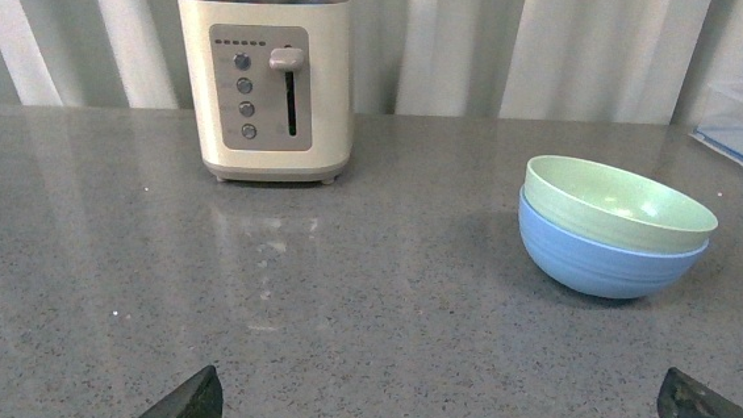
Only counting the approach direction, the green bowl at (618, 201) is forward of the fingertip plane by 33.0 centimeters.
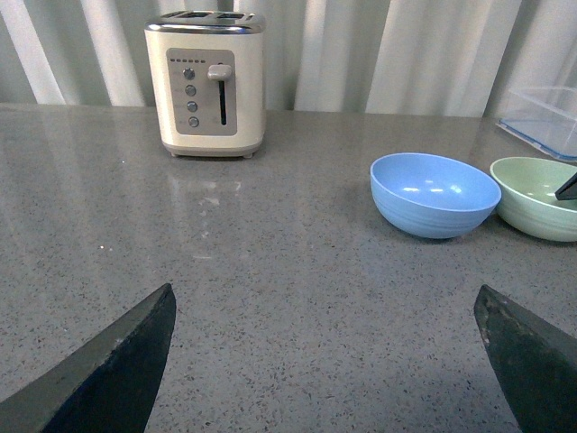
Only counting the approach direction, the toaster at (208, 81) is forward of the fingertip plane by 41.3 centimeters.
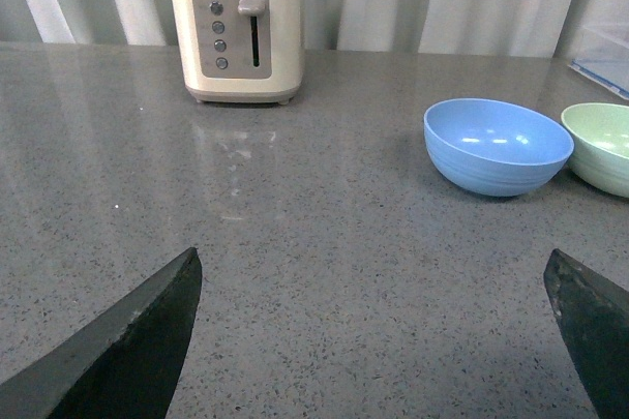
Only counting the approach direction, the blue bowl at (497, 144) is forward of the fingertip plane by 32.2 centimeters.
